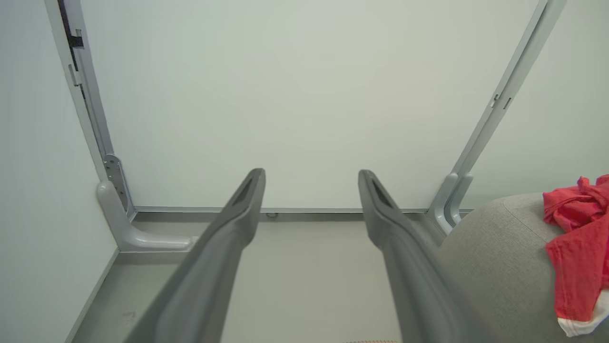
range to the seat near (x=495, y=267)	43 cm
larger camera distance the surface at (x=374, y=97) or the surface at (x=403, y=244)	the surface at (x=374, y=97)
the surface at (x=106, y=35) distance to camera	41 cm
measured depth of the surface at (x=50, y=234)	32 cm
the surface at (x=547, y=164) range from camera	82 cm
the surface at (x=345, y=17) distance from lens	47 cm
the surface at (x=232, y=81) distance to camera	50 cm
